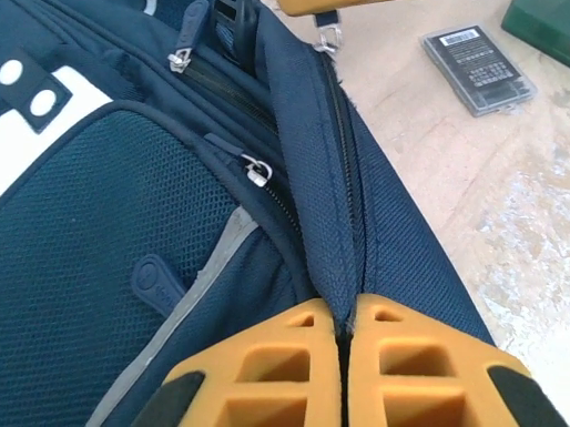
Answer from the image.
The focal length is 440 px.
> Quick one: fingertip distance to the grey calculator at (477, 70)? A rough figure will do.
about 12 inches
